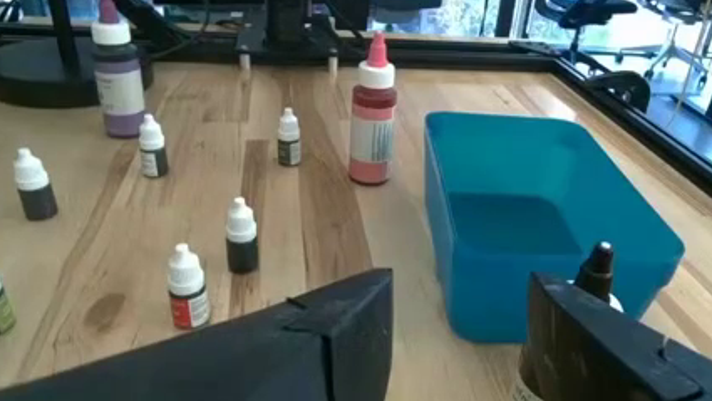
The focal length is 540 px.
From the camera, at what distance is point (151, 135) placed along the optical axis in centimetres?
43.1

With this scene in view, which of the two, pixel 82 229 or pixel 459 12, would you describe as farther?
pixel 459 12

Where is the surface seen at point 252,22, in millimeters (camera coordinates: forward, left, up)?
(773, 142, 246)

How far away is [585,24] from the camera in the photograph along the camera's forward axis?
10.244ft

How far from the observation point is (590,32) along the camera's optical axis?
3.418m

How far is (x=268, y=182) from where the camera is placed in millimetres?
444

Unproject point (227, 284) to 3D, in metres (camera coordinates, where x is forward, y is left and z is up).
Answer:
(0.335, 0.076, -0.050)

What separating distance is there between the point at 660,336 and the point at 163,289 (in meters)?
0.303

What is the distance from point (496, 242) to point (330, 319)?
0.331 metres

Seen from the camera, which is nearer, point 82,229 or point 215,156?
point 82,229

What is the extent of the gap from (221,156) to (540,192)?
27.2 cm

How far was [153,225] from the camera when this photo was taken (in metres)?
0.387

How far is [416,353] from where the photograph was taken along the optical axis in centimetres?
29.1

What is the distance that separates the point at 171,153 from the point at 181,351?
0.446 metres

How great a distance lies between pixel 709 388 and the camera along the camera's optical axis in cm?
5.7

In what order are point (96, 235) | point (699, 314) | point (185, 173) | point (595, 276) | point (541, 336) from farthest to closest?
1. point (185, 173)
2. point (96, 235)
3. point (699, 314)
4. point (595, 276)
5. point (541, 336)

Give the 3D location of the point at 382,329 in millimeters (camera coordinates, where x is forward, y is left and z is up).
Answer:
(93, -5, -22)

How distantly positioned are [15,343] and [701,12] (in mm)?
3593

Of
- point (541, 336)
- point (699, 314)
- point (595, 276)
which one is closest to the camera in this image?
point (541, 336)

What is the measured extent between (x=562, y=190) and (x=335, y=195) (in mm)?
186

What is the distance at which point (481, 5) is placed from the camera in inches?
121.63

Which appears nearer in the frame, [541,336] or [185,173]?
[541,336]

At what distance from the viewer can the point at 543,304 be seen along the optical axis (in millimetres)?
92
